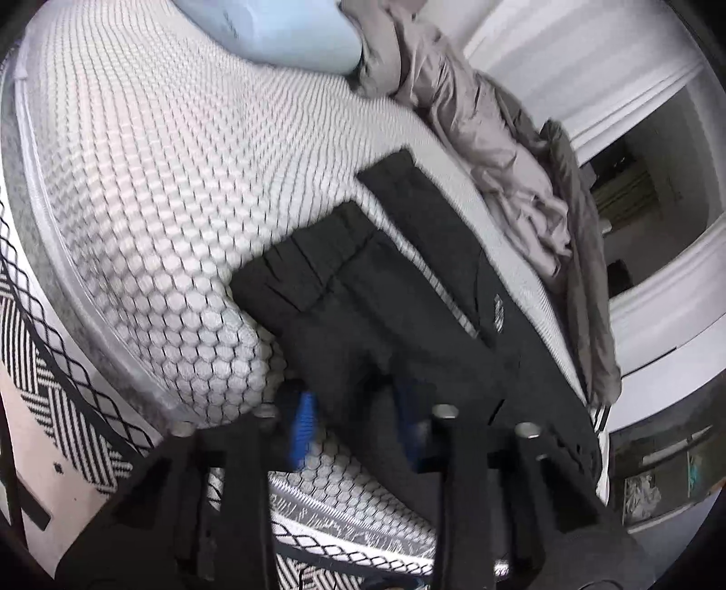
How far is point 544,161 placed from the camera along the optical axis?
31.80 inches

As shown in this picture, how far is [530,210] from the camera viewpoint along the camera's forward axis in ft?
2.094

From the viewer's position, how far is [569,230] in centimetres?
66.6

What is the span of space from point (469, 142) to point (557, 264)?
0.444 metres

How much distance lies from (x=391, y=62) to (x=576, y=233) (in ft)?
2.353

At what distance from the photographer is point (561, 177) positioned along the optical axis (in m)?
0.723

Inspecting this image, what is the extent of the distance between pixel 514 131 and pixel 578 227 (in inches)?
18.52

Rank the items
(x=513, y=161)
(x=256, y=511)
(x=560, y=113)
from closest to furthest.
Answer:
(x=256, y=511), (x=513, y=161), (x=560, y=113)

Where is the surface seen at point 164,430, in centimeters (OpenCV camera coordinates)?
(-10.8, 7.6, 11.4)

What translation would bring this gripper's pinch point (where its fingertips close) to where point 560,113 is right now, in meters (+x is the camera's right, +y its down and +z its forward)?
(1.222, -1.129, 0.927)

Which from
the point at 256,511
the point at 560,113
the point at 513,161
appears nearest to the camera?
the point at 256,511

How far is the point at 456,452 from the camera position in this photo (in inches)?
2.49

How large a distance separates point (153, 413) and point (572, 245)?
97.0 cm

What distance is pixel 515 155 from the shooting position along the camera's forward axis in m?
0.644

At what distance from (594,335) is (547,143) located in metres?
0.748

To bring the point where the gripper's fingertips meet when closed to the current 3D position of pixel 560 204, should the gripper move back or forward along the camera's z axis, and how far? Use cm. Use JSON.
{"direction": "forward", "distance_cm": 53.4}

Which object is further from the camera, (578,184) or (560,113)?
(560,113)

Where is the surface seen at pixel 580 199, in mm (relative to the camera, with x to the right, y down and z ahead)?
(776, -336, 692)

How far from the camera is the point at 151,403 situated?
0.113 m

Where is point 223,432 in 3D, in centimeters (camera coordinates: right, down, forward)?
(-4.1, 4.2, 7.2)

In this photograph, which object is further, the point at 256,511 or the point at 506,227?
the point at 506,227

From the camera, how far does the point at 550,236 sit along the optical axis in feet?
2.126

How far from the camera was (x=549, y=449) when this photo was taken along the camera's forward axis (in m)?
0.057

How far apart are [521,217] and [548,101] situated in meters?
1.245

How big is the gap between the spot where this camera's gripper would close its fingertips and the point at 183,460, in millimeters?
90

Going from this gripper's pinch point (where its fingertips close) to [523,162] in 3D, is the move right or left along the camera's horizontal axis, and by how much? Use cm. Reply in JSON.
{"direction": "right", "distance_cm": 50.1}
